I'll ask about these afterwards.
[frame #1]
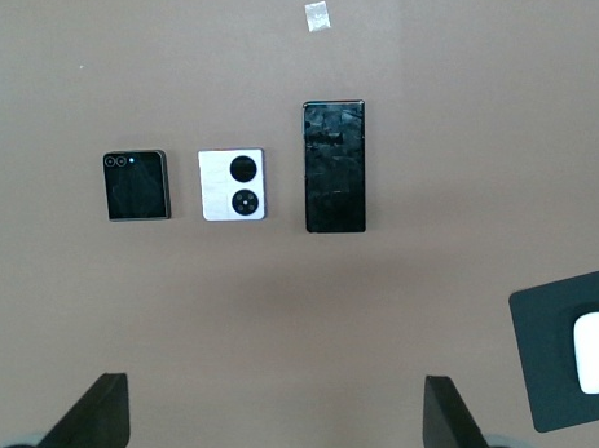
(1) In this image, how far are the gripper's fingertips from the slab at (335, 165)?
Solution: 43.8 centimetres
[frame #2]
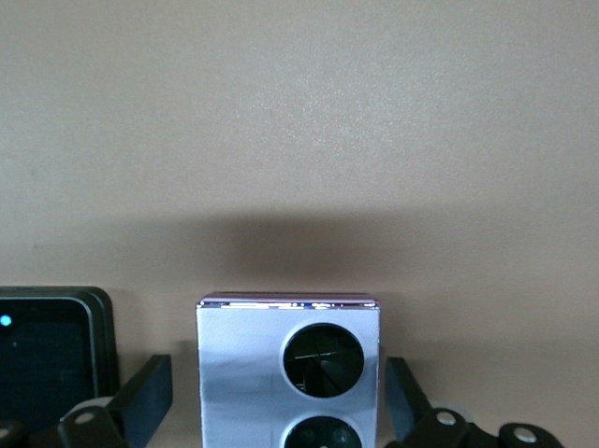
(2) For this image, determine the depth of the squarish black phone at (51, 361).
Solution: 15.1 centimetres
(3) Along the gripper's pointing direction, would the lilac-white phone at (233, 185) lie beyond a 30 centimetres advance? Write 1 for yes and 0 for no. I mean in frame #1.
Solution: 1
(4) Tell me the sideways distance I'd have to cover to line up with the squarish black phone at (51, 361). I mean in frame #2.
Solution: left: 9.5 centimetres
